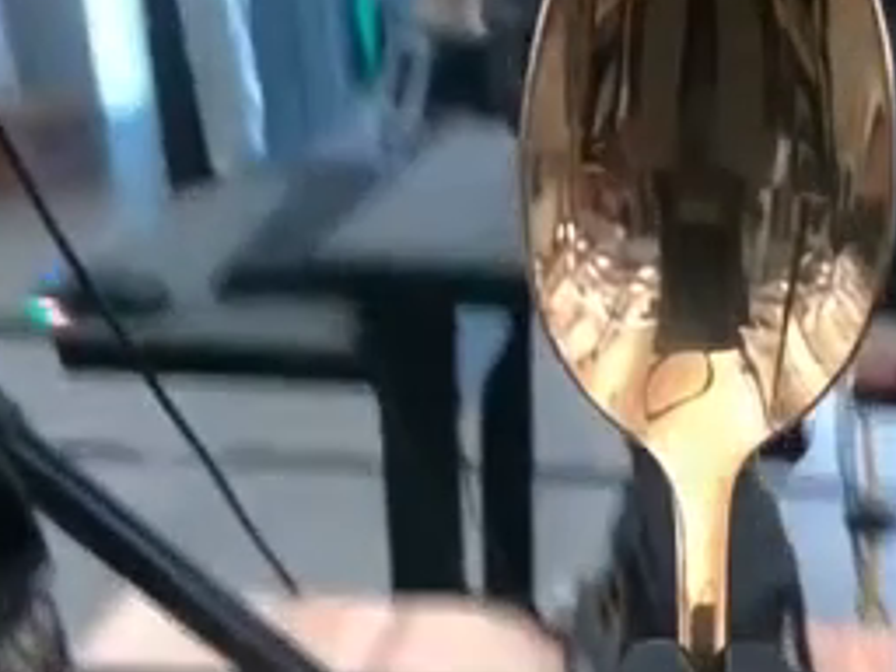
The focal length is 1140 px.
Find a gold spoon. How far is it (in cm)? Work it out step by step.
Pixel: (708, 159)
Edge pixels: (533, 266), (883, 266)
Size in the image = 883 - 533 = 350 px
True size: about 3.5 cm
Depth = focal length * true size / size in the image = 1140 * 3.5 / 350 = 11.4 cm
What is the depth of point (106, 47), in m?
4.954
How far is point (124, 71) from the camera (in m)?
5.003
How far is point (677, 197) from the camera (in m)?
0.116
